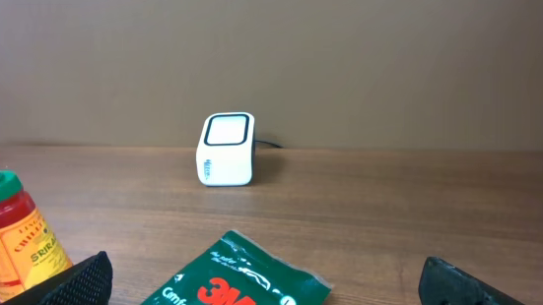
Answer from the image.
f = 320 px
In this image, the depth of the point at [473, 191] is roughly 46.6 cm.
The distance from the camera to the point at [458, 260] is 34.5 cm.
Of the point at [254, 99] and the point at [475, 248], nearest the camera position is the point at [475, 248].
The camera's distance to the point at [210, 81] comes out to 61.6 cm.
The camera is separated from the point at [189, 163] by 60.8 cm.
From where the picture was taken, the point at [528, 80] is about 52.2 cm away.
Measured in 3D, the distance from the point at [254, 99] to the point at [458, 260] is 42.0 cm.
